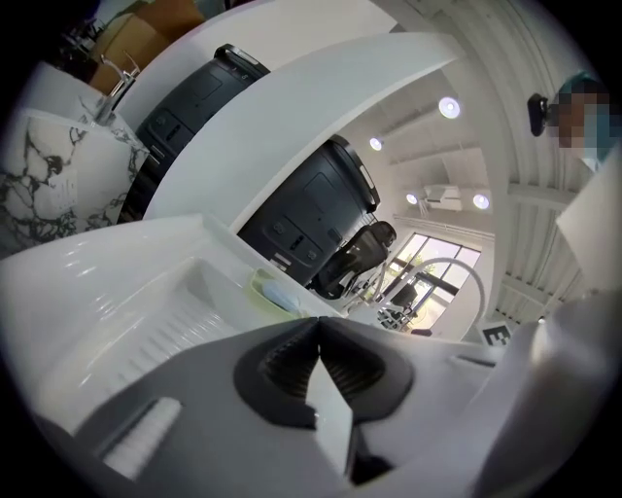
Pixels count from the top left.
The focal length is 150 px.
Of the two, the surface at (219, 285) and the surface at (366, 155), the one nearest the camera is the surface at (219, 285).
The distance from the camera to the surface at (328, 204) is 0.67 meters.
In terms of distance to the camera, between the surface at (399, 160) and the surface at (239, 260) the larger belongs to the surface at (399, 160).
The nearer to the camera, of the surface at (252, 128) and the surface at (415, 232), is the surface at (252, 128).
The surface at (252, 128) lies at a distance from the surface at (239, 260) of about 0.28 meters.
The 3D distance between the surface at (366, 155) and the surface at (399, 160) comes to 1.52 meters.
